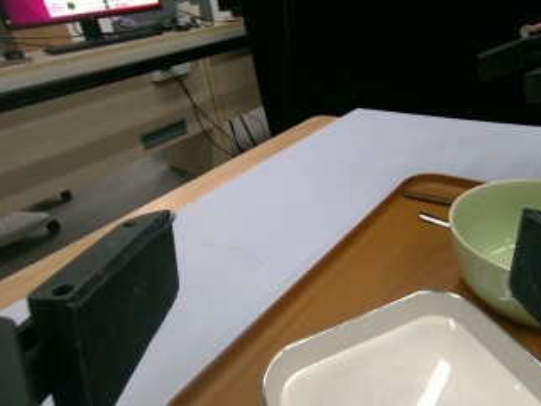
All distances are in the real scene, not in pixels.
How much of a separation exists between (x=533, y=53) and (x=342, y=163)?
0.25 metres

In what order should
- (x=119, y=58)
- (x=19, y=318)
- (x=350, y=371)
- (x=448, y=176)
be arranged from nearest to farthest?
1. (x=350, y=371)
2. (x=19, y=318)
3. (x=448, y=176)
4. (x=119, y=58)

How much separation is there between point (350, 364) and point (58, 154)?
1.34m

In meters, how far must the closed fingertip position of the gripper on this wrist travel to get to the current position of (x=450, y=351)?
0.18

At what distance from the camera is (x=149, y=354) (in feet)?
0.92

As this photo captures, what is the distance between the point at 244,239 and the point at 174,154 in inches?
71.08

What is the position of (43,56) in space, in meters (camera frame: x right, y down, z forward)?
(-0.790, -0.511, 1.348)

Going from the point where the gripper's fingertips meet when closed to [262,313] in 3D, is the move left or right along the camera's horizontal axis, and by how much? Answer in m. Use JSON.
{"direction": "left", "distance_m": 0.025}

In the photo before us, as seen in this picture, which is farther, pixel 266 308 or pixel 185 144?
pixel 185 144

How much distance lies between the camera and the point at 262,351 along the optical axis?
0.856ft

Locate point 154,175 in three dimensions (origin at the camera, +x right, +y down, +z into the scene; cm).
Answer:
(-65.2, -15.8, 215.1)

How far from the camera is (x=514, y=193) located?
0.891ft

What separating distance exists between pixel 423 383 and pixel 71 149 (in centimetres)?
138.4

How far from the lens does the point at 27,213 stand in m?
1.73

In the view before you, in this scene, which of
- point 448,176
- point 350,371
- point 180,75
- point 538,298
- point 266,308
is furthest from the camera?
point 180,75

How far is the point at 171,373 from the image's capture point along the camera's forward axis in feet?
0.86

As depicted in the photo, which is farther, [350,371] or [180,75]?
[180,75]

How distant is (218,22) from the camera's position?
5.351 ft

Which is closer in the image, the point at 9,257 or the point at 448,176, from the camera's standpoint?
the point at 448,176

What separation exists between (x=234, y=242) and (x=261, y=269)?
0.190ft

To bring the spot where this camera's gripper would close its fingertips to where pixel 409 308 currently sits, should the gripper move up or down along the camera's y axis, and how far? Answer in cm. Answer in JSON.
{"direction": "down", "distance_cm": 6.9}

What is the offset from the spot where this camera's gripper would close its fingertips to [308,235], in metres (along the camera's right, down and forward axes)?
(0.020, 0.026, 0.262)

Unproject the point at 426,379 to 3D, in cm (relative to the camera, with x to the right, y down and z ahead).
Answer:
(9.6, 10.9, 21.6)

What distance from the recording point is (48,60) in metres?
1.27

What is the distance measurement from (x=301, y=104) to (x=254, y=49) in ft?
0.90

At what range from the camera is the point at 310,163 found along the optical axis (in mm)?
525

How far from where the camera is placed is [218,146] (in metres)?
1.76
